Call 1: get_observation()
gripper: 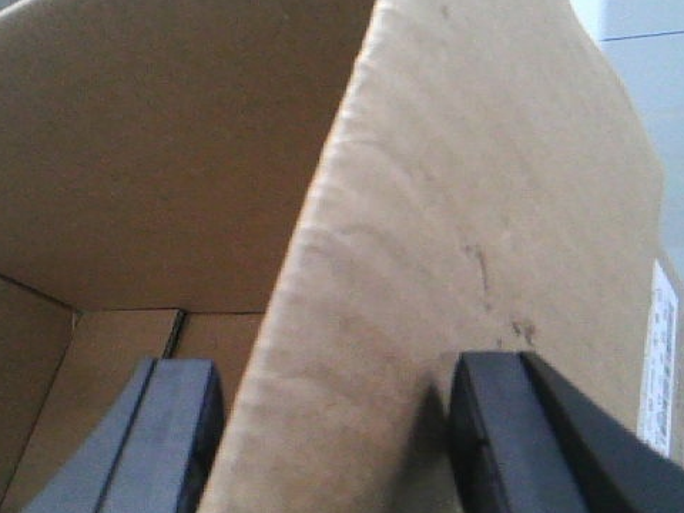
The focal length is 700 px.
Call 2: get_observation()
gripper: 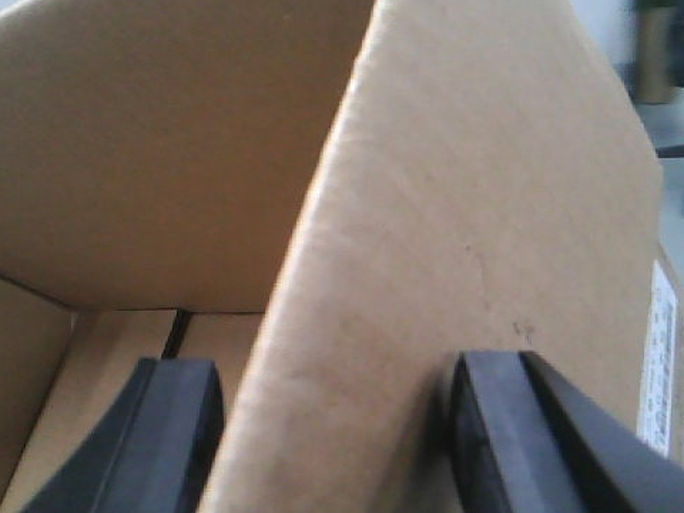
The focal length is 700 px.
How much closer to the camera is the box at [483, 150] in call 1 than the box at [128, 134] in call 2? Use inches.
4.5
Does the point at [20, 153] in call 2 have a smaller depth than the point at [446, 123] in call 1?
Nope.
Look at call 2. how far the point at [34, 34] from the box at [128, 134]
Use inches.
2.1
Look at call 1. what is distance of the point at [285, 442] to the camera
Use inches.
3.5
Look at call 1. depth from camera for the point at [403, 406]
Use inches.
4.2
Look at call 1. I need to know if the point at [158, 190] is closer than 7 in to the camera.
Nope.
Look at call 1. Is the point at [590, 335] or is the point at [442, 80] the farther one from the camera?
point at [590, 335]
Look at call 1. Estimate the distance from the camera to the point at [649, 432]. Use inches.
8.3
